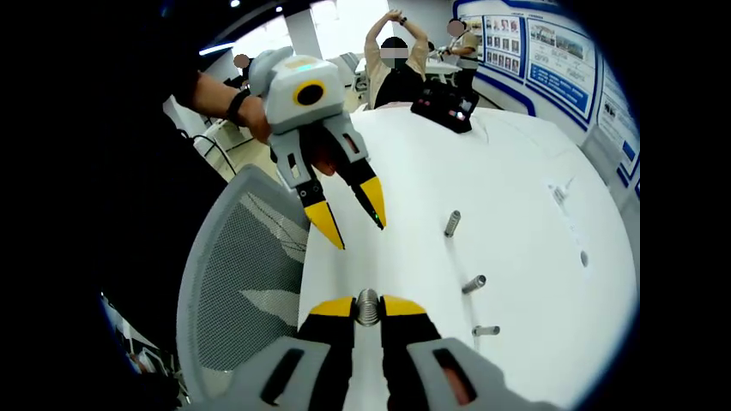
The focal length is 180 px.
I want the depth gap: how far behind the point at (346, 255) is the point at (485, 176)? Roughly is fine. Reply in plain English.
The front-to-back separation from the point at (346, 255) back to the point at (485, 176) is 5cm.
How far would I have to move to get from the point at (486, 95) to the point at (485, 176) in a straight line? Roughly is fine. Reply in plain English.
A string stretched from the point at (486, 95) to the point at (485, 176) would measure 343cm.
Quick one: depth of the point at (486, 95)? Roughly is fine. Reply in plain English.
Along the camera's viewing axis, the point at (486, 95) is 228cm out.
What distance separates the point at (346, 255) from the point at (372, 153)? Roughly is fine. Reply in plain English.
In the real scene, the point at (346, 255) and the point at (372, 153) are separated by 27cm, point to point.
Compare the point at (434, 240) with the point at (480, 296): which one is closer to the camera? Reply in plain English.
Of the two, the point at (434, 240) and the point at (480, 296), the one nearest the camera is the point at (480, 296).
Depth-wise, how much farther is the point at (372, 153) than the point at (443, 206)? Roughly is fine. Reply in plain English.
The front-to-back separation from the point at (443, 206) back to the point at (372, 153) is 13cm.
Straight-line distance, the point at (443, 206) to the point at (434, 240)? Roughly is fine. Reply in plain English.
The 3D distance between the point at (443, 206) and the point at (434, 240) comes to 7cm.
